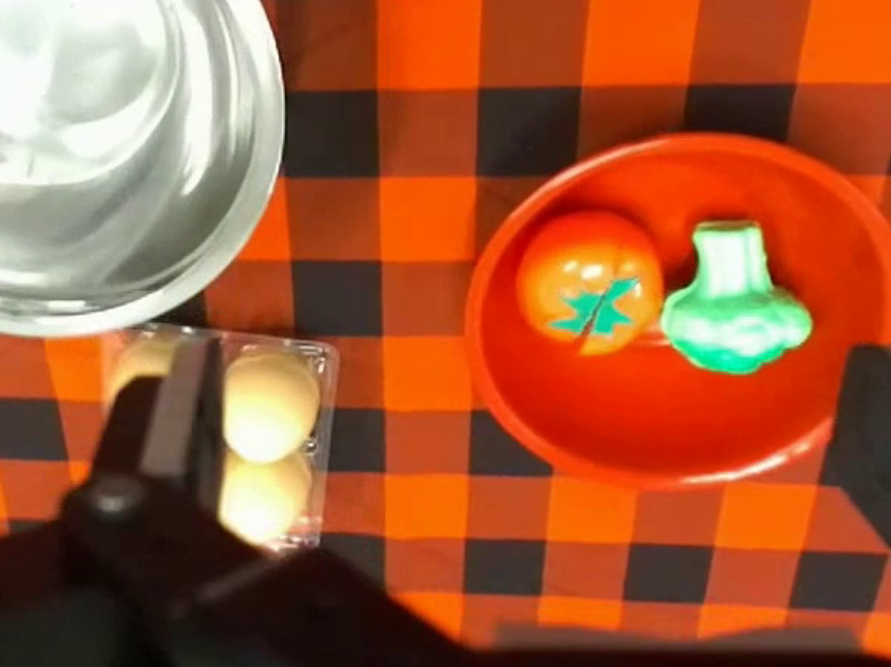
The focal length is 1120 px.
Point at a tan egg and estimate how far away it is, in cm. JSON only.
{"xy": [270, 376], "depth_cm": 47.8}
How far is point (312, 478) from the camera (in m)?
0.555
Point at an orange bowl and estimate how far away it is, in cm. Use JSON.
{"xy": [649, 422], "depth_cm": 49.5}
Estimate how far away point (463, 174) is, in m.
0.470
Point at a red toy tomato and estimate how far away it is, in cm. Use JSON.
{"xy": [588, 277], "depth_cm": 44.0}
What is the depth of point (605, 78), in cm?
44.4
